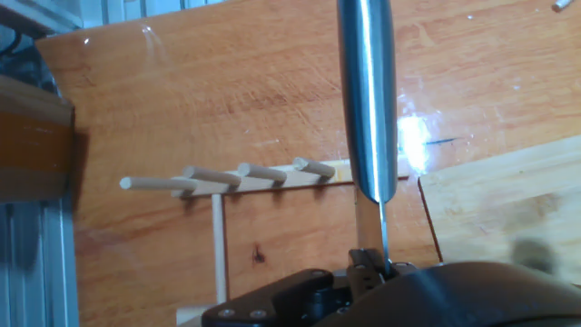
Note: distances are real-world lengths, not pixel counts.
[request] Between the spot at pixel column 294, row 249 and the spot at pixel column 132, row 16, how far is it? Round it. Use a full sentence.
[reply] The spot at pixel column 132, row 16 and the spot at pixel column 294, row 249 are 29 cm apart.
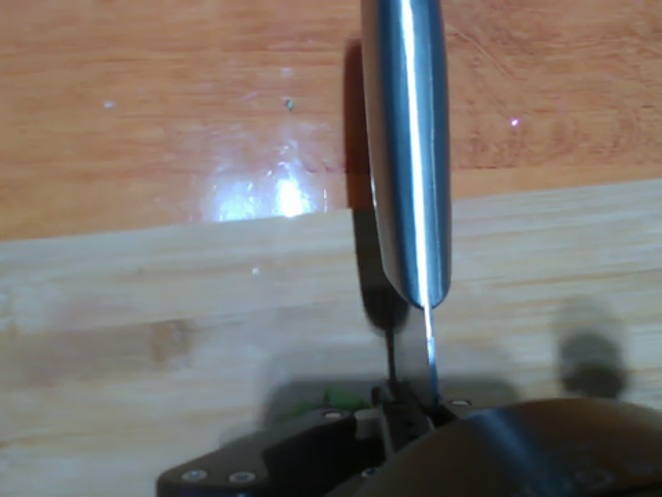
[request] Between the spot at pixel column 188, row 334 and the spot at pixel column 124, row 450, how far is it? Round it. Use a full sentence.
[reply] The spot at pixel column 124, row 450 and the spot at pixel column 188, row 334 are 5 cm apart.
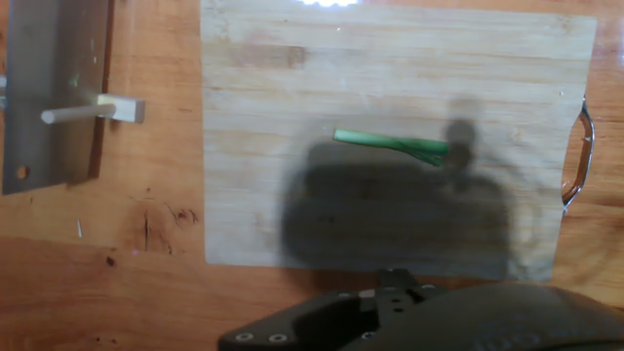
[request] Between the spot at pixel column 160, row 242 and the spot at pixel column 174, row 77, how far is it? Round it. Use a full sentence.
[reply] The spot at pixel column 174, row 77 and the spot at pixel column 160, row 242 are 16 cm apart.
